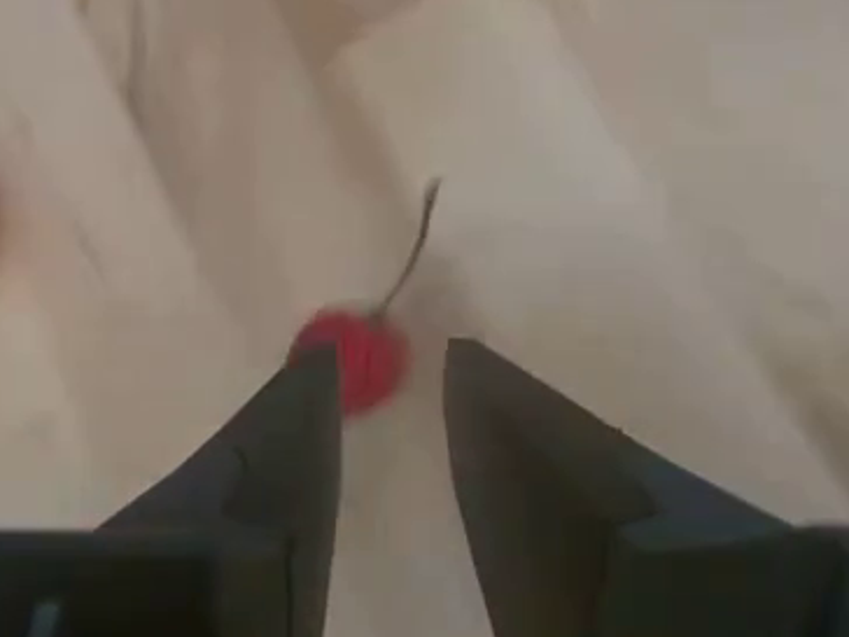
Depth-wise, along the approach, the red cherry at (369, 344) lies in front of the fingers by 1.6 in.
